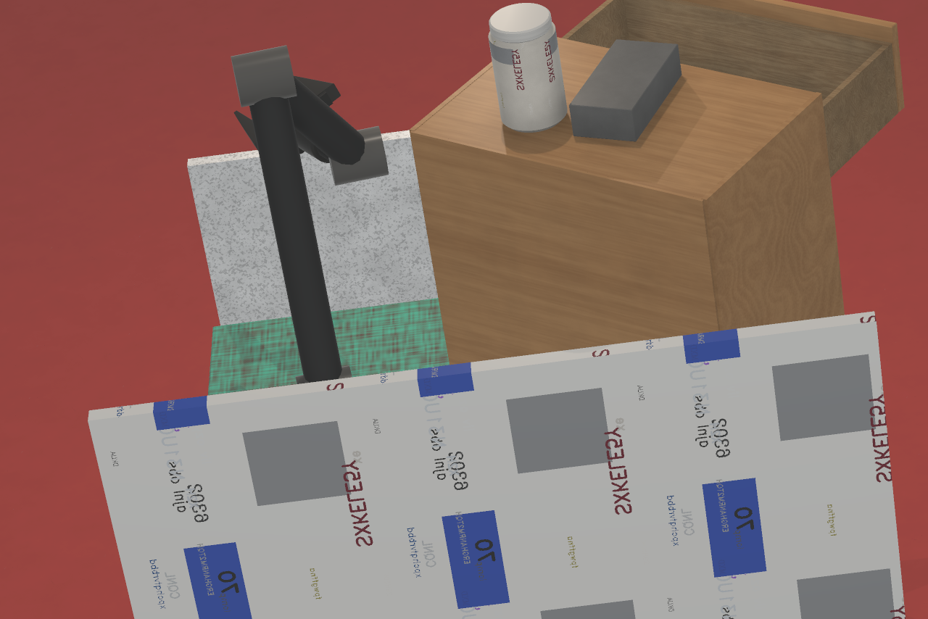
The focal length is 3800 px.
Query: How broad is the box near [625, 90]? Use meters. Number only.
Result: 0.1
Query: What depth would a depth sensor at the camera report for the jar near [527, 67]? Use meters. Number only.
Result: 4.4
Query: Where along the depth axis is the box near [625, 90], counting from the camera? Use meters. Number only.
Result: 4.4
